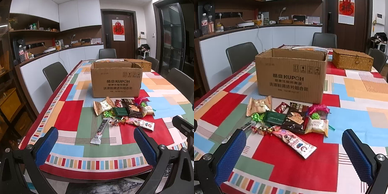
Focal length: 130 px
Operator: Can you measure the tabletop at (365, 137) to the lid at (351, 52)?
Robot: 24.6 inches
Operator: What's the straight distance from the snacks at (290, 118) over to the dark brown door at (347, 34)?
Robot: 101.3 inches
Operator: Does the gap between the lens and the long white counter at (259, 34) exceed 40 inches?
Robot: yes
